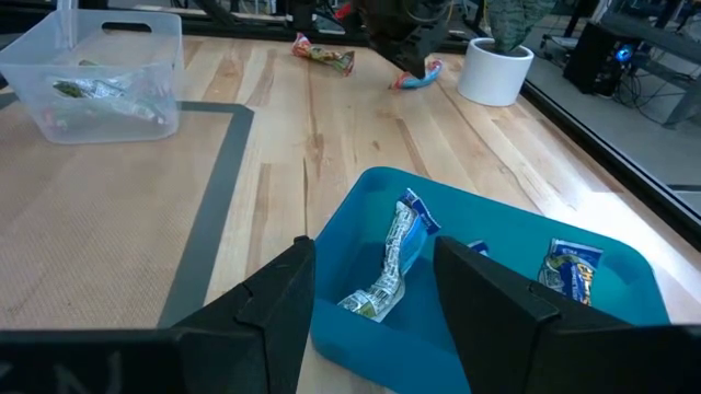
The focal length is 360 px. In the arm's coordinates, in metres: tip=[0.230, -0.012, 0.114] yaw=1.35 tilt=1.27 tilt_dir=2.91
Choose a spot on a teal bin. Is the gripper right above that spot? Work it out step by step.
Teal bin: pixel (398, 350)
Where the gripper would land: below the image
Gap right in the image ≈ 0.019 m
Gap up in the image ≈ 0.017 m
Image right, in the arm's axes = (cos(yaw), sin(yaw)) = (cos(1.35), sin(1.35)) = (0.219, 0.976)
Image up, in the arm's axes = (-sin(yaw), cos(yaw)) = (-0.976, 0.219)
Move = gap right × image right + gap up × image up = 0.019 × (0.219, 0.976) + 0.017 × (-0.976, 0.219) = (-0.012, 0.022) m
New position = tip + move = (0.230, -0.012) + (-0.012, 0.022) = (0.218, 0.010) m
Distance to move = √((-0.012)² + 0.022²) = 0.025 m
Lined up (within 0.02 m)? 0.025 ≥ 0.02, so no
